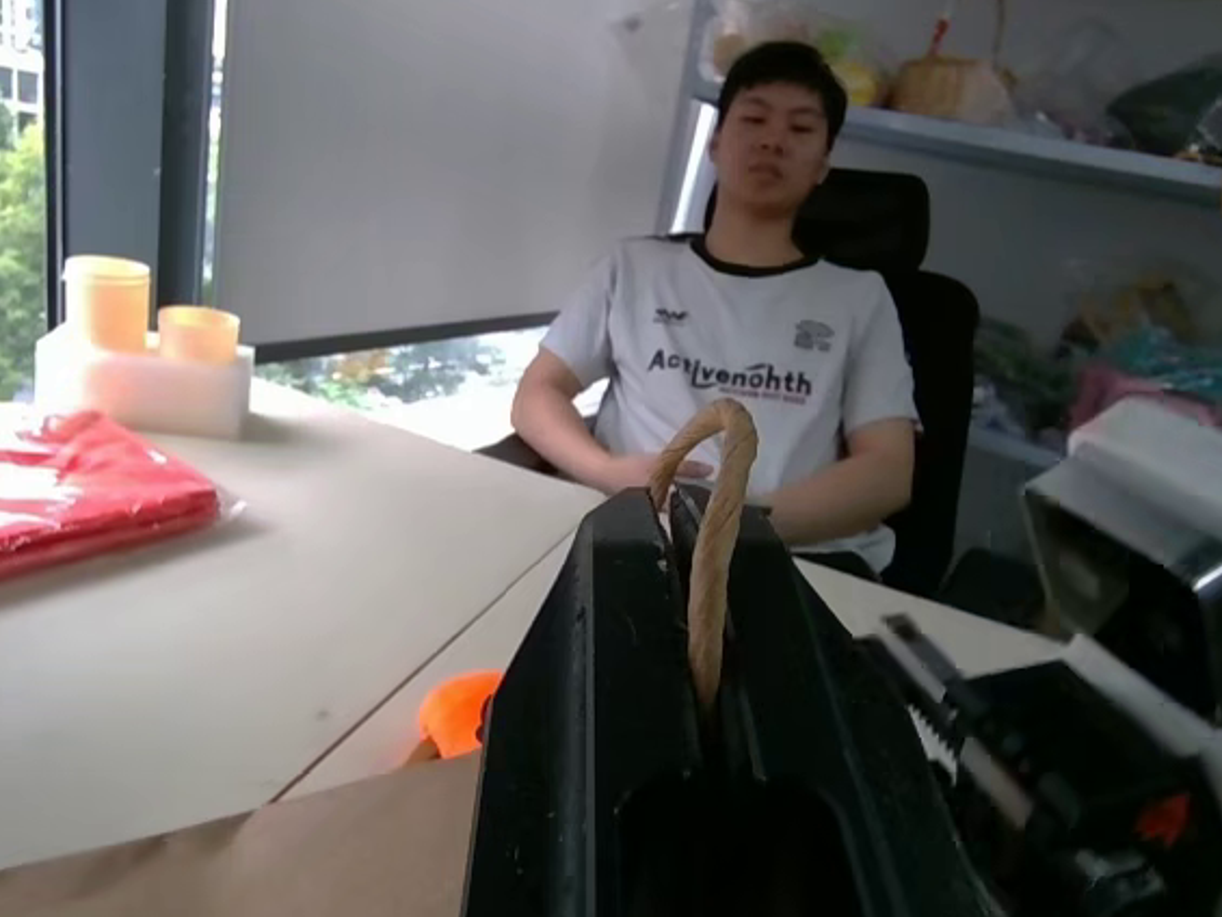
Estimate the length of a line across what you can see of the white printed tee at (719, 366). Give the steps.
Real span ≈ 48.2 cm
Edge pixels: (547, 335), (910, 401)
Span in pixels = √((910 − 547)² + (401 − 335)²) = 369 px
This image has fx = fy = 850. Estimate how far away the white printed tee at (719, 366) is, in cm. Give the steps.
Distance from the camera = focal length × real span ÷ span in pixels = 850 × 48.2 ÷ 369 = 111.0 cm
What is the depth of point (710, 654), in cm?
6.5
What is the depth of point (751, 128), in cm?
110.2
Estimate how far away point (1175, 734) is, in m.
0.167
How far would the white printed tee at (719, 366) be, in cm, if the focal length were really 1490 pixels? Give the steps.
Distance from the camera = focal length × real span ÷ span in pixels = 1490 × 48.2 ÷ 369 = 194.6 cm
